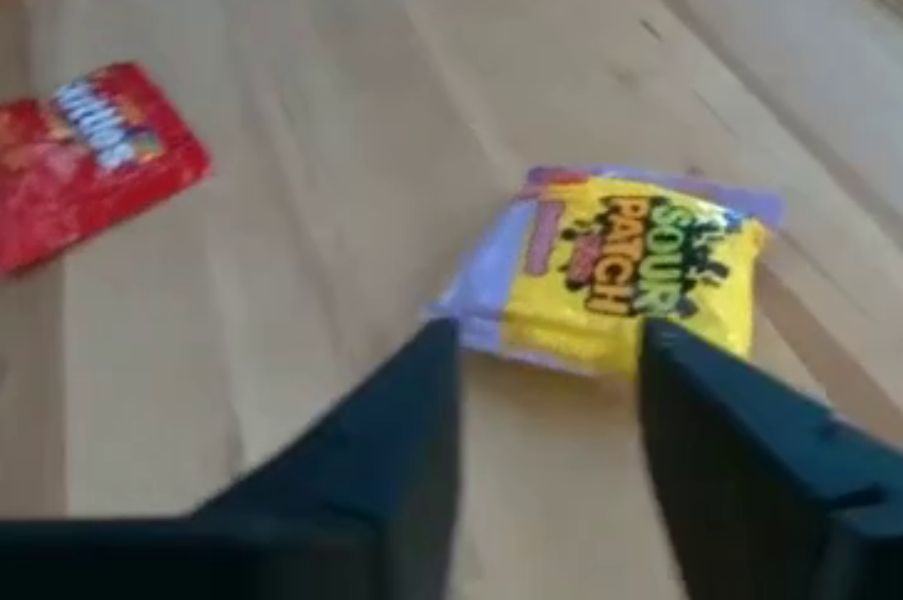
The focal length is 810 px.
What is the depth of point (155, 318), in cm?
22.8
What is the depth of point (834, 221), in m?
0.225
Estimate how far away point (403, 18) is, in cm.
31.4
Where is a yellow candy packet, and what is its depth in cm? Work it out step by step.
Location: (618, 266)
Endpoints: (477, 247), (755, 297)
Size in pixels = √((755 - 477)² + (297 - 247)²) = 282 px
True size ≈ 6.9 cm
Distance from the camera = focal length × true size / size in pixels = 810 × 6.9 / 282 = 19.8 cm
